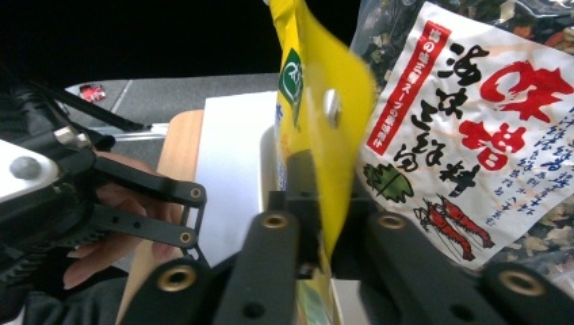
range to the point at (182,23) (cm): 113
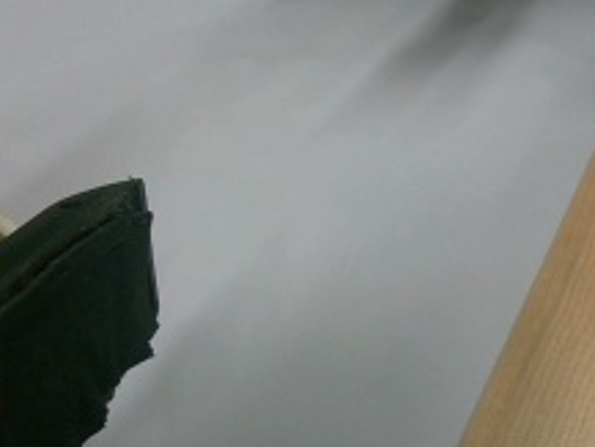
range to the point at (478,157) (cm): 22
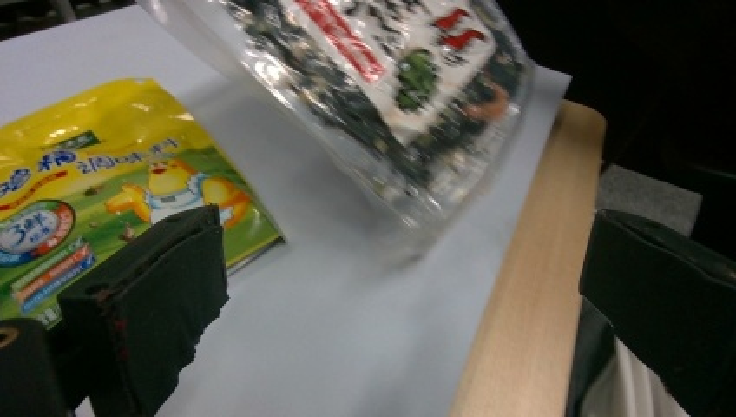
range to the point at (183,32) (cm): 17
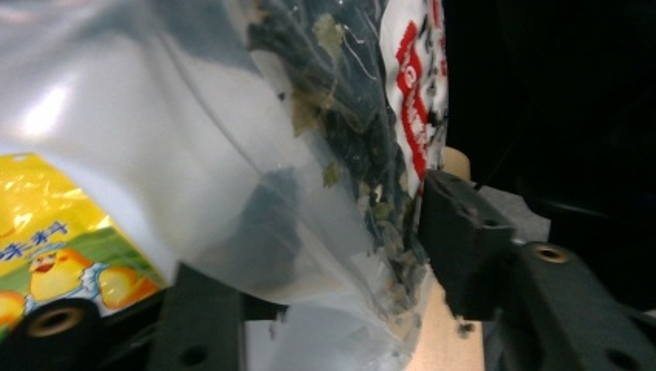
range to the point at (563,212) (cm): 32
